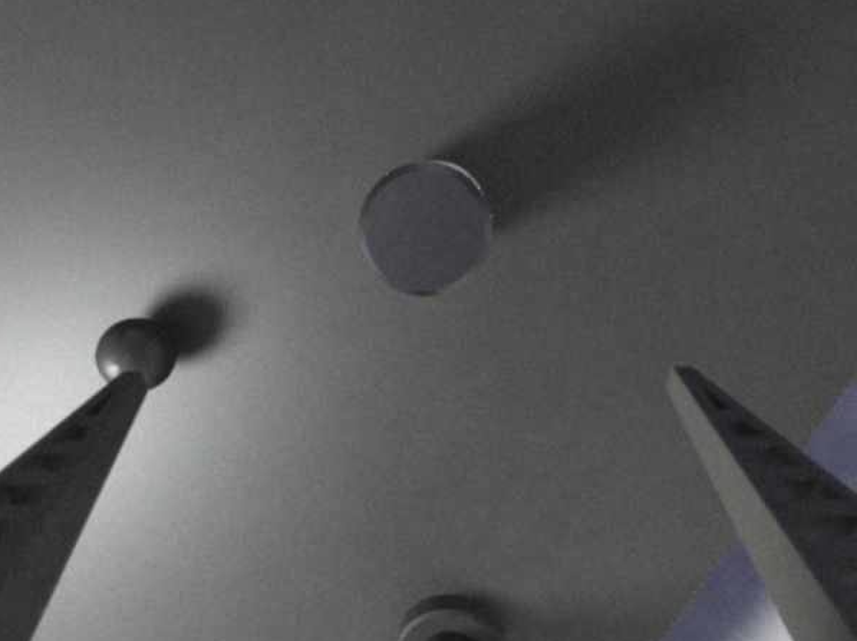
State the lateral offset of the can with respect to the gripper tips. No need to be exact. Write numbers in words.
Eleven millimetres to the right
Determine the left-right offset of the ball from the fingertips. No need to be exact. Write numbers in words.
One hundred seventy-eight millimetres to the left
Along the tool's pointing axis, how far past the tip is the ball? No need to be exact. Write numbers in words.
Two hundred thirty-eight millimetres
